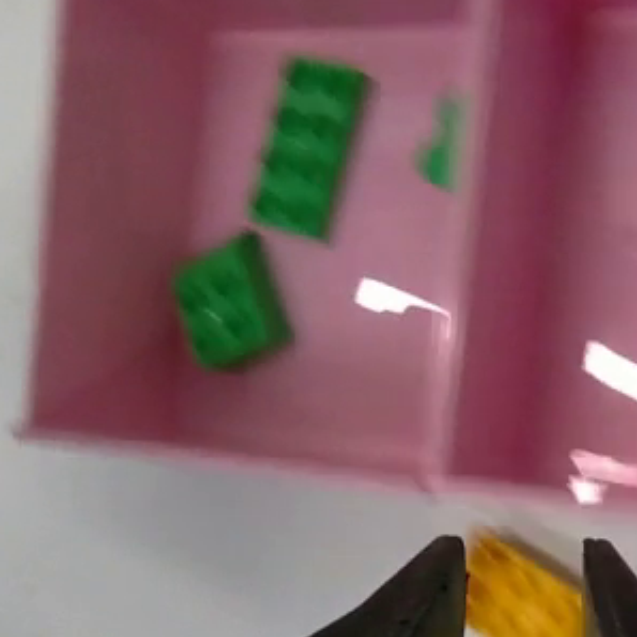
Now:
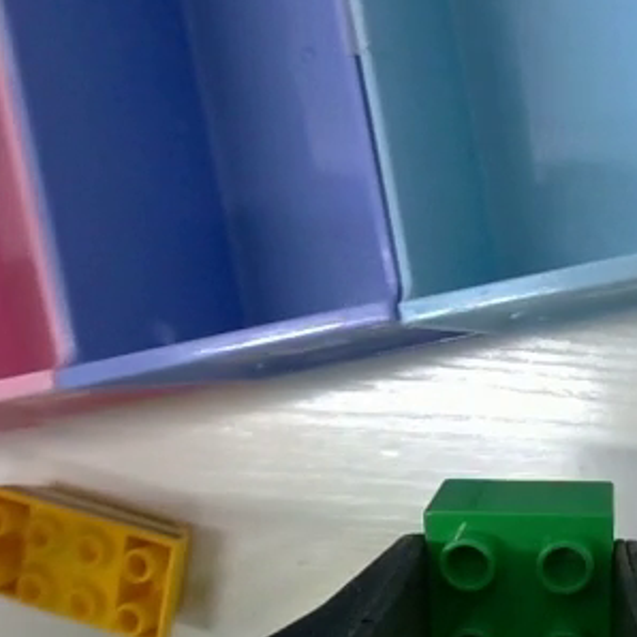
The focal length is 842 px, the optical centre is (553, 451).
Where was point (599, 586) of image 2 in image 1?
moved
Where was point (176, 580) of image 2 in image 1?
out of view
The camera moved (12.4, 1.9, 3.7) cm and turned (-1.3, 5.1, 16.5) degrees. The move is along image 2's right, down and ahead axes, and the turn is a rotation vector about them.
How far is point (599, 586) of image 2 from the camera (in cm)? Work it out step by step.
Match in image 1: it moved, so can't triangulate
Estimated depth ≈ 13.7 cm
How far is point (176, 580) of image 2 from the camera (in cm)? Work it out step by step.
Match in image 1: out of view, so can't triangulate
Estimated depth ≈ 23.8 cm
